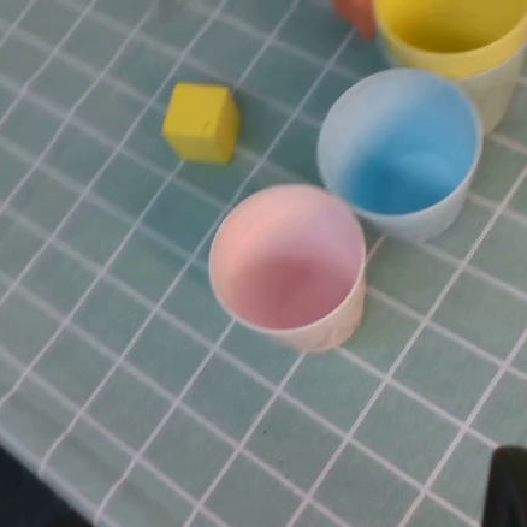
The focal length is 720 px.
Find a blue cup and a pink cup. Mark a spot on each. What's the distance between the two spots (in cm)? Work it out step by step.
Blue cup: pixel (401, 144), depth: about 40.9 cm
Pink cup: pixel (289, 260), depth: about 42.8 cm
Difference in the image plane: about 8.9 cm
Depth difference = 42.8 - 40.9 = 1.9 cm
Straight-line distance = sqrt(difference in the image plane^2 + depth difference^2) = sqrt(8.9^2 + 1.9^2) = 9.1 cm
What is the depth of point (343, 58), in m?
0.478
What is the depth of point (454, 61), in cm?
35.2
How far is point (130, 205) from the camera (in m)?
0.494
